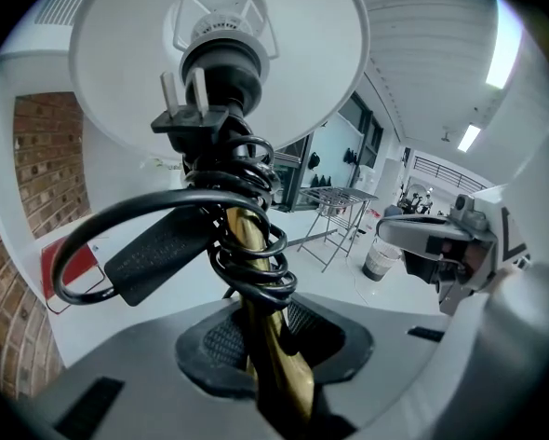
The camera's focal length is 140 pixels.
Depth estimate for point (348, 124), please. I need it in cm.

It's 214.0 cm away.

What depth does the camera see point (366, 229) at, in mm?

2859 mm, roughly.

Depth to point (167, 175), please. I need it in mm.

Its depth is about 512 mm.

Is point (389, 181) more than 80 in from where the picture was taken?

Yes.

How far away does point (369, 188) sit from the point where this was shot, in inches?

Its depth is about 91.0 in.

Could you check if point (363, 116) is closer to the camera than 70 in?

No.

